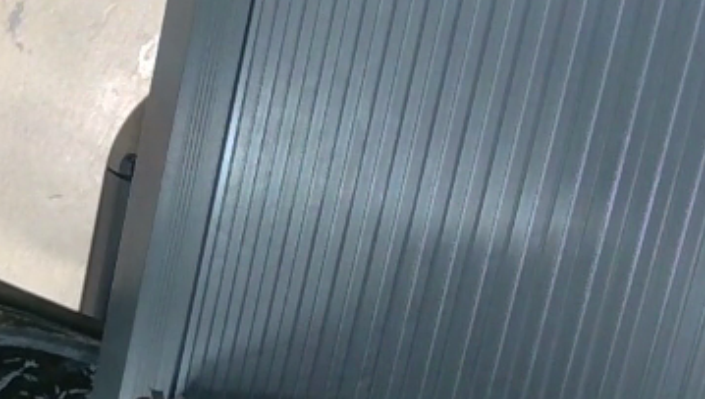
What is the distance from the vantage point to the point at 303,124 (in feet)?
0.468

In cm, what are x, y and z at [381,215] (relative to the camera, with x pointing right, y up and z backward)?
(0.4, -0.3, -14.0)

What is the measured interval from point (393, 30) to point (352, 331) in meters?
0.049

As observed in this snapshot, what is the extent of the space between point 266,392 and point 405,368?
2.4 centimetres

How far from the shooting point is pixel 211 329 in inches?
5.83

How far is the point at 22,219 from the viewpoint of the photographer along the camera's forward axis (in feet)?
0.909

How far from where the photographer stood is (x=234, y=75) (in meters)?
0.145

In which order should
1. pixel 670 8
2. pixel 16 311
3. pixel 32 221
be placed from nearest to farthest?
pixel 670 8, pixel 16 311, pixel 32 221

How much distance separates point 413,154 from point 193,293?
4.5 centimetres

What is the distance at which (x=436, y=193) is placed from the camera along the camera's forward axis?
5.42 inches

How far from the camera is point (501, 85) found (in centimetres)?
13.5

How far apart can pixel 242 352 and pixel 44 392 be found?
0.238 feet

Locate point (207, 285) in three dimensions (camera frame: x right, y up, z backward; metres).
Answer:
(-0.026, -0.015, -0.148)

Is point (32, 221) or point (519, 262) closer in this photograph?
point (519, 262)

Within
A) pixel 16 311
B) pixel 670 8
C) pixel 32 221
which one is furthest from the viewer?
pixel 32 221

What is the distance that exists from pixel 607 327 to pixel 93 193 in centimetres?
18.3

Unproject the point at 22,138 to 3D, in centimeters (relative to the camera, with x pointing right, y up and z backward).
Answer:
(-11.3, 2.1, -27.7)

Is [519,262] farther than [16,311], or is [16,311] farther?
[16,311]

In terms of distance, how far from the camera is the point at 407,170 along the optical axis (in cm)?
13.9

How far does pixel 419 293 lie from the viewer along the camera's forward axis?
5.47 inches

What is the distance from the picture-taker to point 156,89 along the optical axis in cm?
15.4
